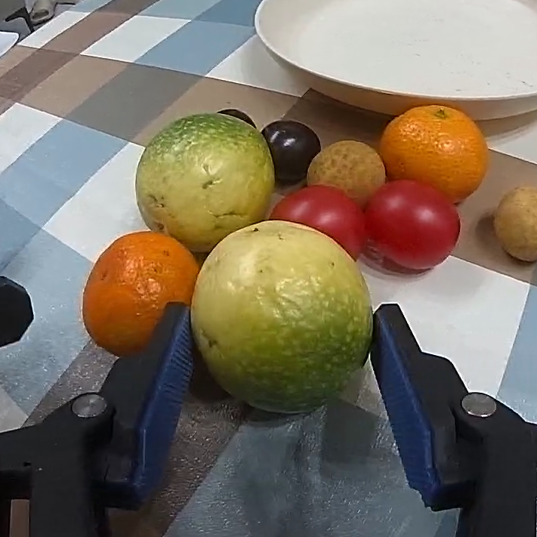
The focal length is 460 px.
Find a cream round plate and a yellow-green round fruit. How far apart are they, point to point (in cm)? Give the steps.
Cream round plate: pixel (393, 35), depth ≈ 26.2 cm
Yellow-green round fruit: pixel (279, 310), depth ≈ 10.3 cm
Gap in the image plane ≈ 14.3 cm
Depth gap = 26.2 - 10.3 = 15.9 cm
Distance = sqrt(gap in the image plane^2 + depth gap^2) = sqrt(14.3^2 + 15.9^2) = 21.4 cm
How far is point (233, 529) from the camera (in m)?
0.103
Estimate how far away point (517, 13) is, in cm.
25.7
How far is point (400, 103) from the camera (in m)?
0.178
